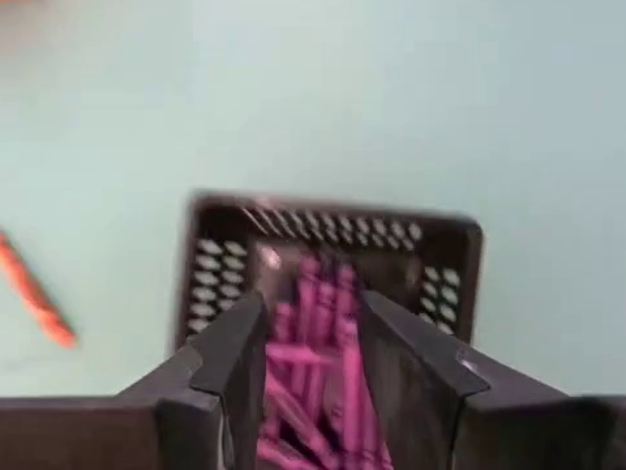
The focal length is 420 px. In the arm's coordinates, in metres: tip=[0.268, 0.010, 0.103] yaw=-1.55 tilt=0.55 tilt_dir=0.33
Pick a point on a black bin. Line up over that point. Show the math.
Black bin: at (327, 266)
Where the gripper would land: (332, 313)
Gap right in the picture ≈ -0.002 m
Gap up in the picture ≈ 0.022 m
Picture right, in the arm's axes = (cos(yaw), sin(yaw)) = (cos(-1.55), sin(-1.55)) = (0.021, -1.000)
Picture up, in the arm's axes = (-sin(yaw), cos(yaw)) = (1.000, 0.021)
Move = gap right · picture right + gap up · picture up = -0.002 · (0.021, -1.000) + 0.022 · (1.000, 0.021) = (0.022, 0.002) m
New position = tip + move = (0.268, 0.010) + (0.022, 0.002) = (0.290, 0.012) m
Distance to move = √(0.022² + 0.002²) = 0.022 m
Lined up before the move (within 0.02 m)? 0.022 ≥ 0.02, so no
